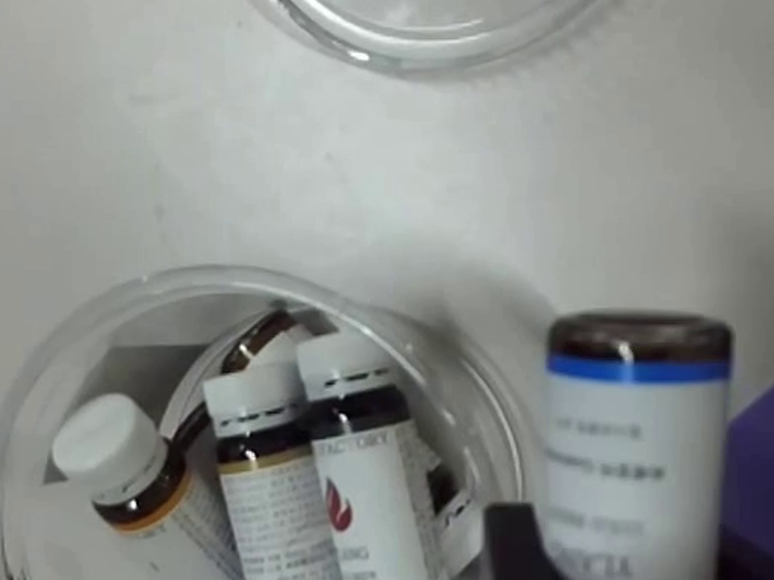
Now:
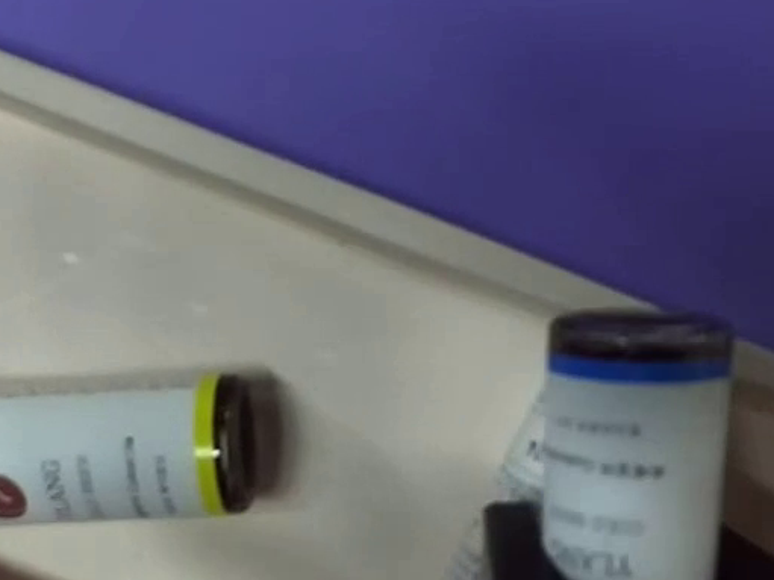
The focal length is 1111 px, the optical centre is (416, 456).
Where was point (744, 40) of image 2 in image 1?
out of view
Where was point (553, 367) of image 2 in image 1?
moved
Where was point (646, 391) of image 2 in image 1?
moved
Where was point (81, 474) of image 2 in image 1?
out of view
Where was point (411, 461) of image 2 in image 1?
out of view
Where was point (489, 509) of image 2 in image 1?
on the gripper
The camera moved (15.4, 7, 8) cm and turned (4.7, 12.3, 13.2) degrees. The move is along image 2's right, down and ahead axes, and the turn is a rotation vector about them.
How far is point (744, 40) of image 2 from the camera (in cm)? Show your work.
Match in image 1: out of view, so can't triangulate
Estimated depth ≈ 19.3 cm
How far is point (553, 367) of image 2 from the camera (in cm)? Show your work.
Match in image 1: it moved, so can't triangulate
Estimated depth ≈ 14.4 cm
